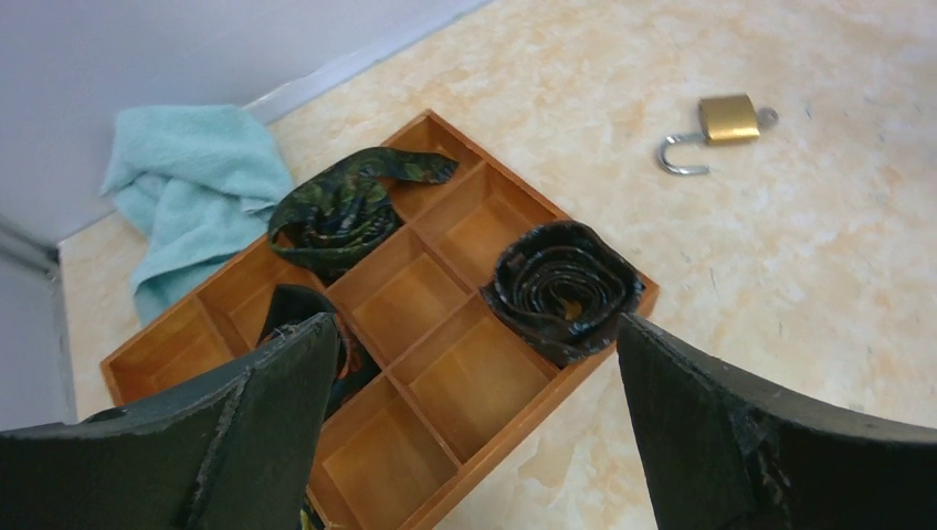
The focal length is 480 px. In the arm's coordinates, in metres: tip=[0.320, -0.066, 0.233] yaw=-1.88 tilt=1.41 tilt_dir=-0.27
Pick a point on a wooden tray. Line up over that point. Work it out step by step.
Wooden tray: at (463, 392)
Spot straight below the gripper: (548, 449)
Offset right in the picture ≈ -0.058 m
Offset up in the picture ≈ 0.041 m
Picture right, in the arm's axes = (cos(yaw), sin(yaw)) = (cos(-1.88), sin(-1.88)) = (-0.304, -0.953)
Picture up, in the arm's axes = (-sin(yaw), cos(yaw)) = (0.953, -0.304)
Move = offset right · picture right + offset up · picture up = -0.058 · (-0.304, -0.953) + 0.041 · (0.953, -0.304) = (0.057, 0.043) m
New position = tip + move = (0.320, -0.066) + (0.057, 0.043) = (0.377, -0.023) m
Distance to move = √(0.057² + 0.043²) = 0.071 m
Lined up before moving (within 0.02 m)? 0.071 ≥ 0.02, so no
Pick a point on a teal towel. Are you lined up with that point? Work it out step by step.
Teal towel: at (197, 181)
Spot straight below the gripper: (548, 449)
Offset right in the picture ≈ -0.311 m
Offset up in the picture ≈ 0.243 m
Picture right, in the arm's axes = (cos(yaw), sin(yaw)) = (cos(-1.88), sin(-1.88)) = (-0.304, -0.953)
Picture up, in the arm's axes = (-sin(yaw), cos(yaw)) = (0.953, -0.304)
Move = offset right · picture right + offset up · picture up = -0.311 · (-0.304, -0.953) + 0.243 · (0.953, -0.304) = (0.326, 0.223) m
New position = tip + move = (0.320, -0.066) + (0.326, 0.223) = (0.646, 0.157) m
Distance to move = √(0.326² + 0.223²) = 0.395 m
Lined up (within 0.02 m)? 0.395 ≥ 0.02, so no
